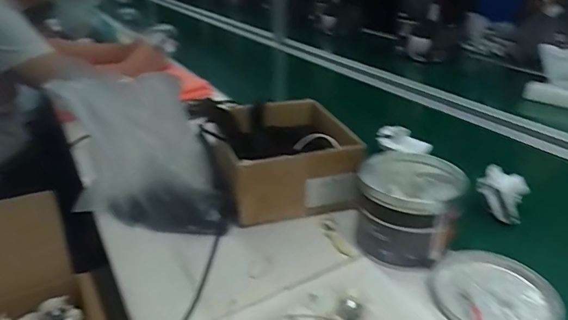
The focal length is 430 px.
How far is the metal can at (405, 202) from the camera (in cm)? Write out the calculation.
Edge pixels: (410, 152), (410, 267)
Real size ~ 15.1 cm
Size in pixels = 267 - 152 = 115 px
Depth = focal length * real size / size in pixels = 430 * 15.1 / 115 = 56.5 cm
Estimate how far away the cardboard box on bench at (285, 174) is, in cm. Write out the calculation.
Edge pixels: (212, 146), (366, 146)
Real size ~ 24.5 cm
Size in pixels = 366 - 212 = 154 px
Depth = focal length * real size / size in pixels = 430 * 24.5 / 154 = 68.4 cm
